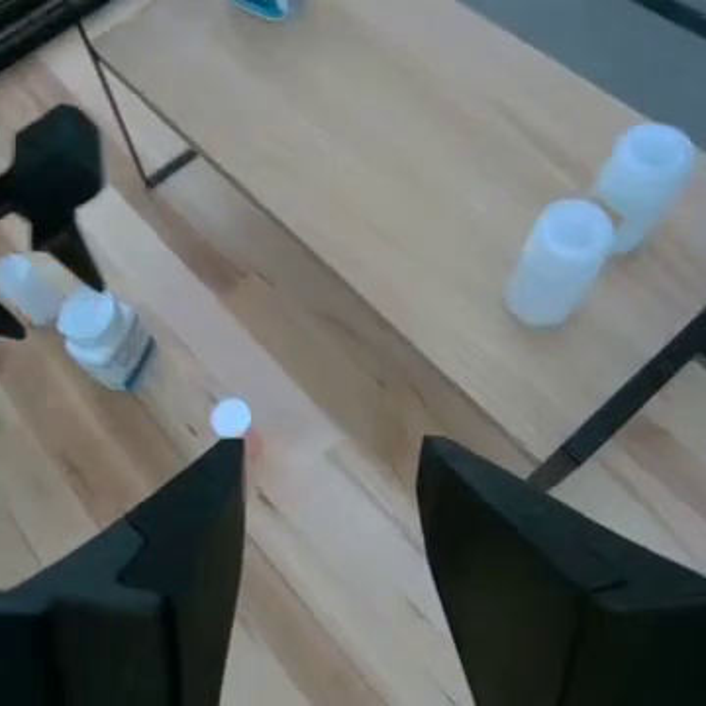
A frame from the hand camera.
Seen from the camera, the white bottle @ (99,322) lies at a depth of 41.9 cm.
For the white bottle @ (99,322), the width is 5.1 cm.
